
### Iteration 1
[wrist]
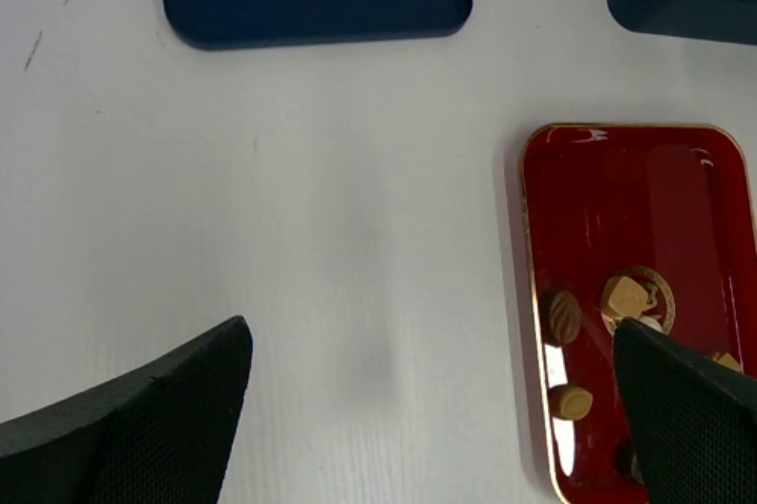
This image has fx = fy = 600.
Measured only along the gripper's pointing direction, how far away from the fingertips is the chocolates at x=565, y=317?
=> 124 millimeters

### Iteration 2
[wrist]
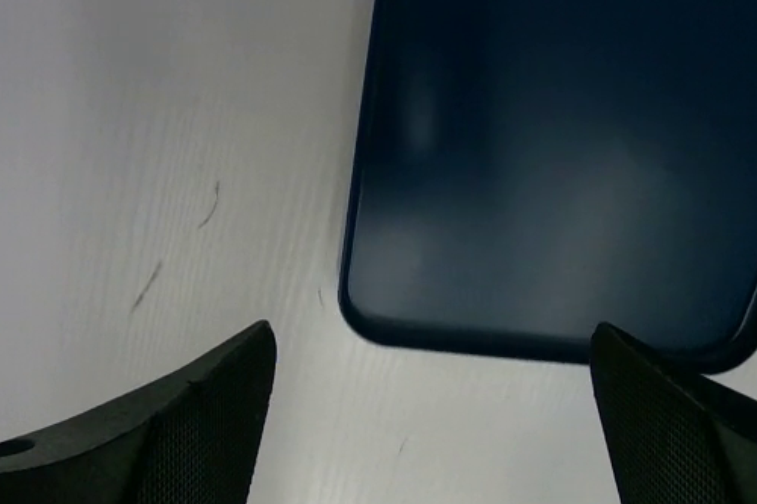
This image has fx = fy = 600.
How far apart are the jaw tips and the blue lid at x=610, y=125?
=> 128 millimeters
